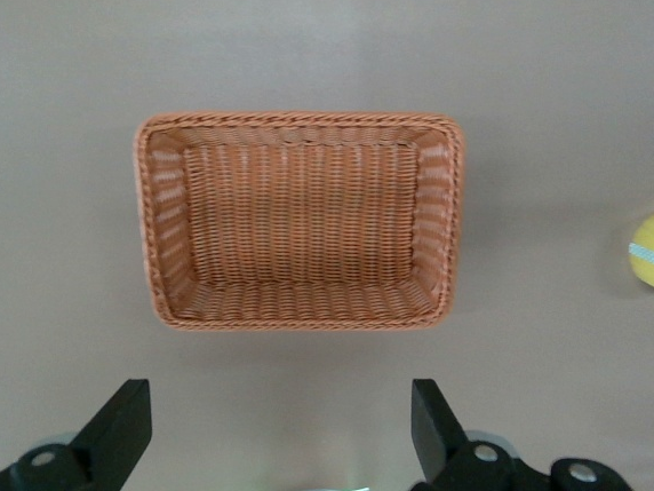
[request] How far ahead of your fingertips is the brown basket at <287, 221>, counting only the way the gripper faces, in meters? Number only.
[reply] 0.371
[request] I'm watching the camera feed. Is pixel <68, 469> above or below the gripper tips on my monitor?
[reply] below
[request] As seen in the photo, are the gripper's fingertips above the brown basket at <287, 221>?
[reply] no
